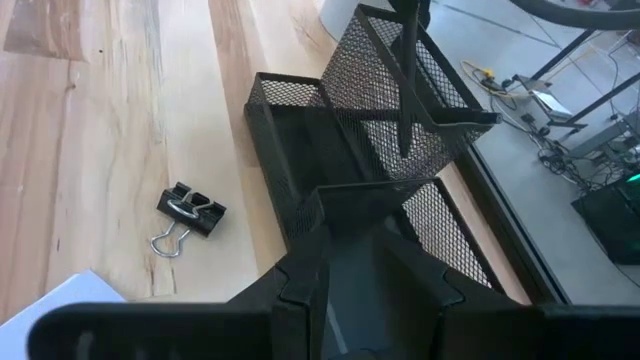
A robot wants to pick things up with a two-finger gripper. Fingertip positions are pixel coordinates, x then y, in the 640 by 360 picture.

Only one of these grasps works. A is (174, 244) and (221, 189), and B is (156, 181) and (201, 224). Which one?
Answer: A

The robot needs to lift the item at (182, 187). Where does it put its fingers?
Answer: [[169, 238], [211, 185]]

